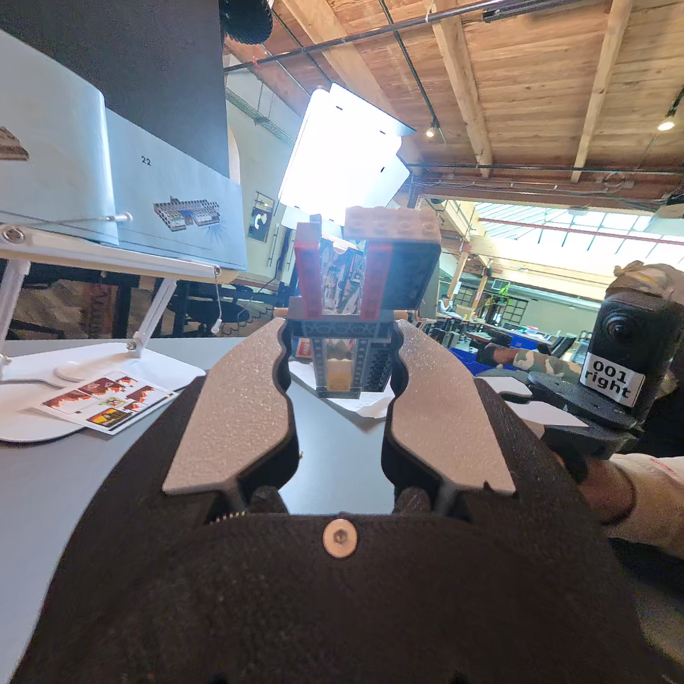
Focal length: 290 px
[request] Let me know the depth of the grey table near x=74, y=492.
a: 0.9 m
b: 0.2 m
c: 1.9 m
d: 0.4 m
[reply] b
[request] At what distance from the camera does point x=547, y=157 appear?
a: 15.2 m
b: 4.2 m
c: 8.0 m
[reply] b
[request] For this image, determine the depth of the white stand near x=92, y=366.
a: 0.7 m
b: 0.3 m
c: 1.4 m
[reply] b
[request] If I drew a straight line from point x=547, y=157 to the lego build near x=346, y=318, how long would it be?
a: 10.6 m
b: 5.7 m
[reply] b
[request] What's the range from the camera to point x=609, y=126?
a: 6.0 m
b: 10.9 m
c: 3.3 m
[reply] c
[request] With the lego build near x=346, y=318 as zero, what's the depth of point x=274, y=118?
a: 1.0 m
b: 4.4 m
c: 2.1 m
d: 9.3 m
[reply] b
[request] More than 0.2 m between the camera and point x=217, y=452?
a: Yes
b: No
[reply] b
